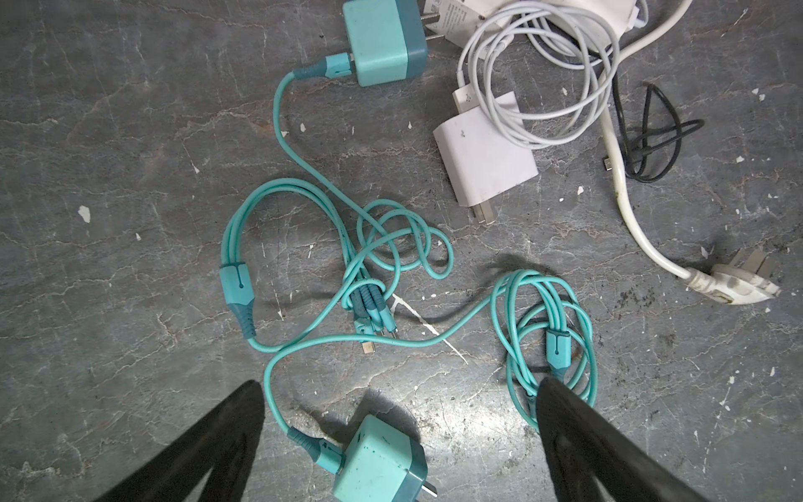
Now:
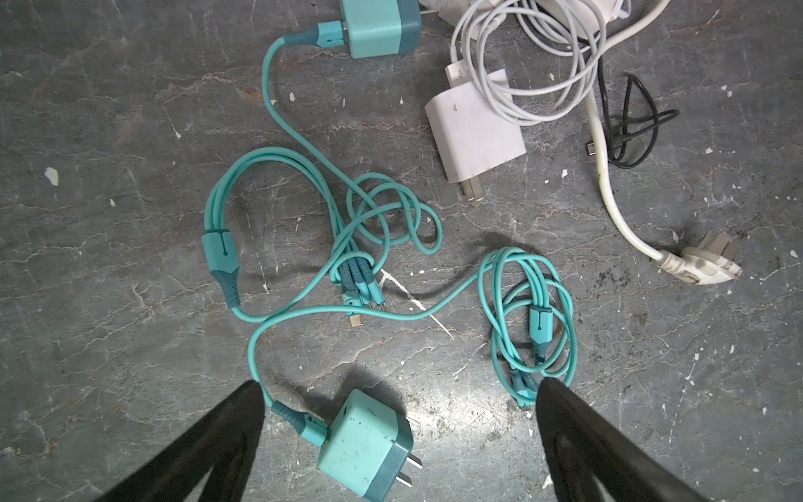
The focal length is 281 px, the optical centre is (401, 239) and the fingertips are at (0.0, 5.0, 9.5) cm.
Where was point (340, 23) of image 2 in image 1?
[347, 55]
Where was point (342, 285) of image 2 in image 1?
[354, 311]
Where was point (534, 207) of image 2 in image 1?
[548, 226]
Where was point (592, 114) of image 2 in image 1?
[607, 130]
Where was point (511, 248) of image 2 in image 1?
[525, 270]
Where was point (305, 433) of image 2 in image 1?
[320, 460]
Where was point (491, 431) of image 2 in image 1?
[508, 457]
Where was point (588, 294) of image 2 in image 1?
[609, 315]
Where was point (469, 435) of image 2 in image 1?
[485, 462]
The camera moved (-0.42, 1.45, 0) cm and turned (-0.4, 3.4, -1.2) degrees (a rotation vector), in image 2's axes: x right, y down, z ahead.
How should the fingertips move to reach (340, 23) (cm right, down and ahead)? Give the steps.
Match in image 1: (347, 55)
Lens distortion: small
Corrected for the turn = (347, 55) rotated by (0.4, -3.4, 1.2) degrees = (333, 48)
Disparity in y = 48 - 23 = 25 px
Pixels from centre = 48 - 239 = -191 px
Depth = (focal length · move down - pixels from centre · move ahead) / disparity = (281 · 1.45 - (-191) · 0) / 25 = (407.45 - 0) / 25 = 407.45 / 25 = 16.3 cm
Right of the camera ≈ -3.5 cm
Down from the camera ≈ -11.7 cm
Offset = (right, down, depth) - fingertips = (-3.5, -11.7, 16.3) - (0.0, 5.0, 9.5) = (-3.5, -16.7, 6.8) cm
Between the fingers? no
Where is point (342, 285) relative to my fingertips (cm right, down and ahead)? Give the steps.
Match in image 1: (354, 311)
Lens distortion: small, but non-square pixels can throw off triangulation
Estimated depth ≈ 17.8 cm
Right of the camera ≈ -3.7 cm
Down from the camera ≈ 2.7 cm
Offset = (right, down, depth) - fingertips = (-3.7, 2.7, 17.8) - (0.0, 5.0, 9.5) = (-3.7, -2.3, 8.3) cm
Between the fingers? no
